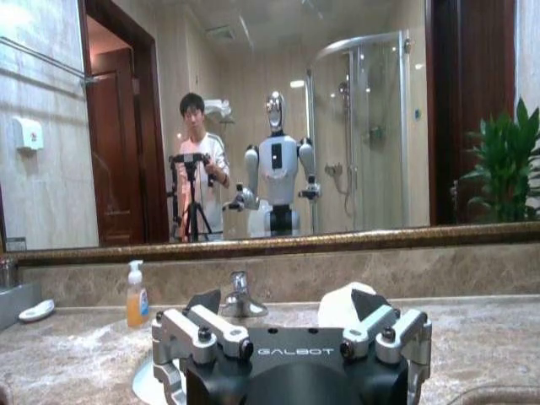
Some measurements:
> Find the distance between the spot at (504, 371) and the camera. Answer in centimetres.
57.5
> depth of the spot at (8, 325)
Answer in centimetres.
99.9
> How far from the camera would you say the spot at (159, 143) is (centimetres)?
248.4
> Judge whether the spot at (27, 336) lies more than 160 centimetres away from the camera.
Nope
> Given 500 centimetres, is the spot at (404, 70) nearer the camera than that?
Yep
